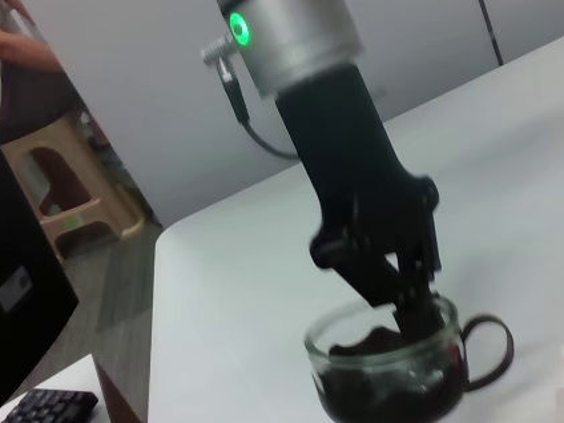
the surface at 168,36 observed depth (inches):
29.8
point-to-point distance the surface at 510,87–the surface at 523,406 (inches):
14.4
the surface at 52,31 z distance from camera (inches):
29.6
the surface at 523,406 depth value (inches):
16.6
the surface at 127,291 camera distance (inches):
89.0
